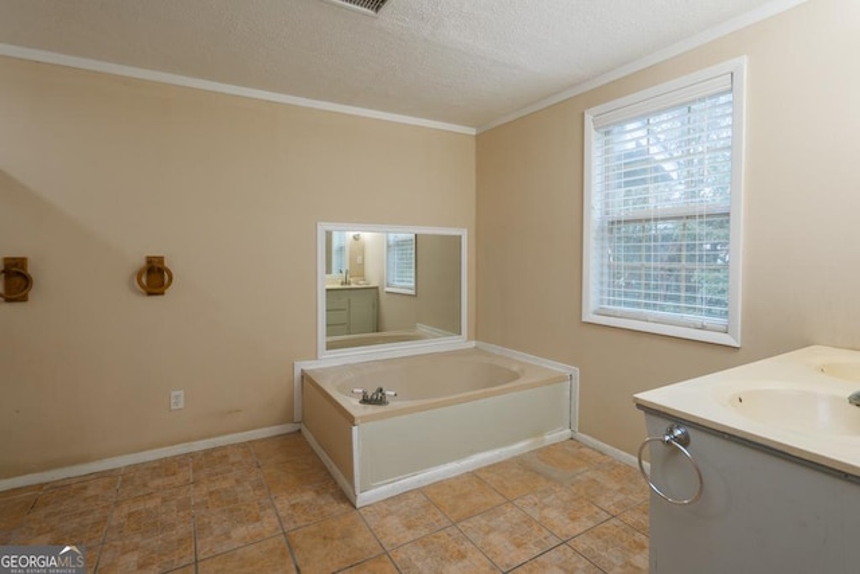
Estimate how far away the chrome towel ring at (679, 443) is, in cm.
105.5
